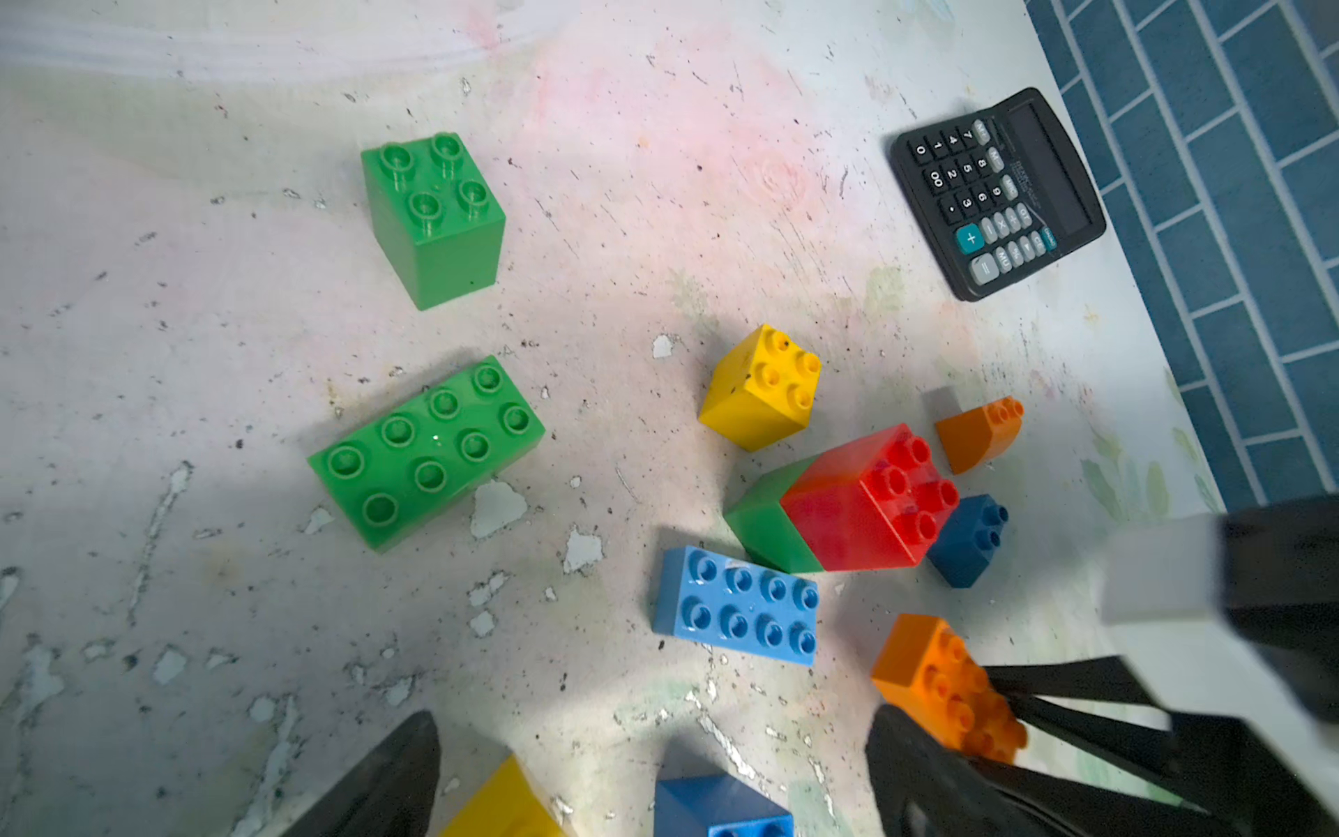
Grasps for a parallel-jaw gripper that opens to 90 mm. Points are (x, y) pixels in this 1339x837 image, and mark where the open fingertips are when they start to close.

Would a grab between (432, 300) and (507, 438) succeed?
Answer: No

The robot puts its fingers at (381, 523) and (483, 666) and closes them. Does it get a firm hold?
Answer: No

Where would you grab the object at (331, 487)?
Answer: [[391, 386], [486, 522]]

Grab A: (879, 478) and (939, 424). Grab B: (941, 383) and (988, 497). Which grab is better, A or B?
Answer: B

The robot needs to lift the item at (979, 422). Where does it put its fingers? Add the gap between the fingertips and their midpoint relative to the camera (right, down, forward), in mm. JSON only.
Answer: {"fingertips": [[941, 384], [994, 490]], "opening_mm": 66, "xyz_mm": [187, -7, 278]}

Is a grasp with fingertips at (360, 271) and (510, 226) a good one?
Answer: Yes

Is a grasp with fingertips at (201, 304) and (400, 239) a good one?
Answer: No

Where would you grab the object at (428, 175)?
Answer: [[350, 249], [513, 233]]

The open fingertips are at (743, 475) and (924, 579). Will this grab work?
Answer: Yes

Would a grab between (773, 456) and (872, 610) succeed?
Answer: Yes

